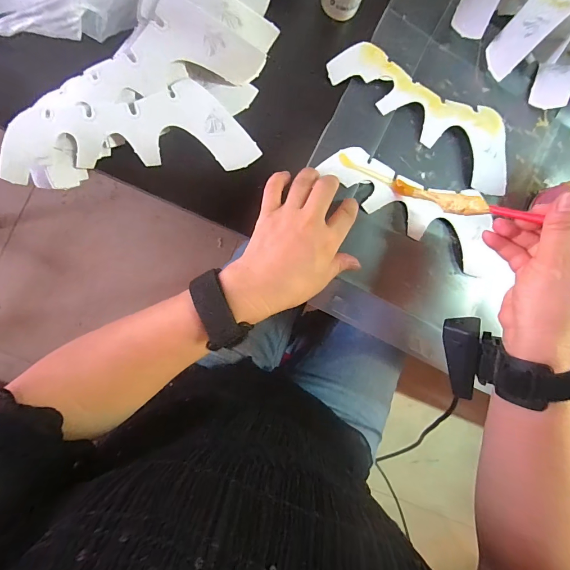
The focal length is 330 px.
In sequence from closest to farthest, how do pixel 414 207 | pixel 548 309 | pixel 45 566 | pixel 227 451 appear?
pixel 45 566
pixel 227 451
pixel 548 309
pixel 414 207

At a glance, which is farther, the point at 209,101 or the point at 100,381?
the point at 209,101

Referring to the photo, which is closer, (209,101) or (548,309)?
(548,309)

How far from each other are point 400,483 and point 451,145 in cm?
131.3

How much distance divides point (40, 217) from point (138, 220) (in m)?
0.28

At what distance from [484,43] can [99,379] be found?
49.0 centimetres

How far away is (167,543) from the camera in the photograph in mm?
136

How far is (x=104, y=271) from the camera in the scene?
95.1 centimetres

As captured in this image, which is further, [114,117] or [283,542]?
[114,117]

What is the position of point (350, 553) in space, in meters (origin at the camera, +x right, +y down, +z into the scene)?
(0.033, 0.137, 0.168)

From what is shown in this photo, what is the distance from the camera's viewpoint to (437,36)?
1.153 ft

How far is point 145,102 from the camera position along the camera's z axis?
291 millimetres

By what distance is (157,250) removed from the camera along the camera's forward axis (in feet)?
3.19

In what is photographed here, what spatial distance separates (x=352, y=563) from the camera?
0.16m

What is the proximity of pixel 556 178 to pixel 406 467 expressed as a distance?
1217mm

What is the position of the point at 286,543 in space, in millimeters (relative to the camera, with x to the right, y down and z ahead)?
(1, 128, 162)

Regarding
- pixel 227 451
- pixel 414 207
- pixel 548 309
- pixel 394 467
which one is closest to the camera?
pixel 227 451

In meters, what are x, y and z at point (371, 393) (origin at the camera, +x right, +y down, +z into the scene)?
(0.125, 0.158, 0.482)

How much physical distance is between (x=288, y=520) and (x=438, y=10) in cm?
47.1

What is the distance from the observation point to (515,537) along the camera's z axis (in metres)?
0.25

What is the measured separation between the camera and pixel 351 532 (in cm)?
17.9

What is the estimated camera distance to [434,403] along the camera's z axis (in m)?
1.05

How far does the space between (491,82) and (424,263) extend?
8.37 inches
